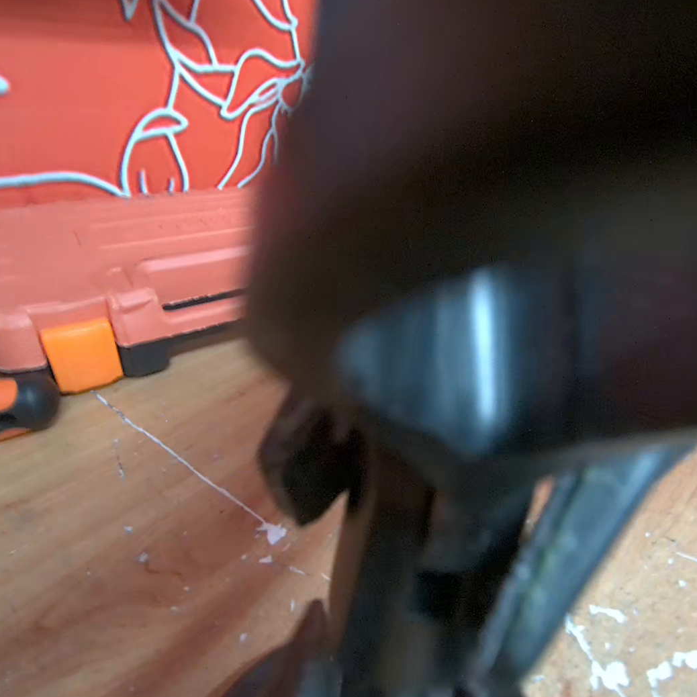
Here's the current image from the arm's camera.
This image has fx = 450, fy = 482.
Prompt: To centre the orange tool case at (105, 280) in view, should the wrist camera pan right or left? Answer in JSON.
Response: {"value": "left"}

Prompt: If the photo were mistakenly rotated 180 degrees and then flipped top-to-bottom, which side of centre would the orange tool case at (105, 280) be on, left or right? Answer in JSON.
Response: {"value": "right"}

